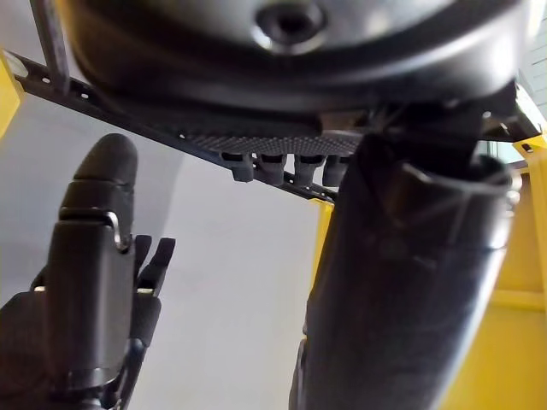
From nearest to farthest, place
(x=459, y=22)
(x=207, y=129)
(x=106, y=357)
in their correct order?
(x=459, y=22)
(x=207, y=129)
(x=106, y=357)

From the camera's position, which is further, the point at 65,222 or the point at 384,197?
the point at 65,222

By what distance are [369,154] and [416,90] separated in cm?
1.3

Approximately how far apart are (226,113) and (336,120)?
0.023 metres

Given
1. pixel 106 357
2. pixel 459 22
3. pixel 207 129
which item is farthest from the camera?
pixel 106 357

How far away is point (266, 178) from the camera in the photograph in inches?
5.67

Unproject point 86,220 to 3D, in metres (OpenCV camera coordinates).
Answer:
(-0.074, 0.000, 0.094)

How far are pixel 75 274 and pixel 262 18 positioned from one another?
10.7 cm

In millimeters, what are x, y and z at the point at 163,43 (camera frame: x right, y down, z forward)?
(-20, -29, 41)

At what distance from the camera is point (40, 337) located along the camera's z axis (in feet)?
0.402

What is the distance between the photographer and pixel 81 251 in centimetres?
9.6

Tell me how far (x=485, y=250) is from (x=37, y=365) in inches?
6.78

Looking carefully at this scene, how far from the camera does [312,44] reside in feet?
0.136

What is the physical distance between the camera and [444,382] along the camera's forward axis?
57 millimetres

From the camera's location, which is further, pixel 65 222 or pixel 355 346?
pixel 65 222

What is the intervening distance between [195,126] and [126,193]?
6.2cm

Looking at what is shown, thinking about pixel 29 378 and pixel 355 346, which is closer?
pixel 355 346

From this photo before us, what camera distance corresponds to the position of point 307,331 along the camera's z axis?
0.069 m

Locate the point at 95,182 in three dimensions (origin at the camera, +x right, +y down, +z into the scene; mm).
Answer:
(-70, -14, 94)

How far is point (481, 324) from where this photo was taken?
0.403 meters

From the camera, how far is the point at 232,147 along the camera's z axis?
75 mm

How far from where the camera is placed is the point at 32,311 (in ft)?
0.441

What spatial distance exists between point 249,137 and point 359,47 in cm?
3.4
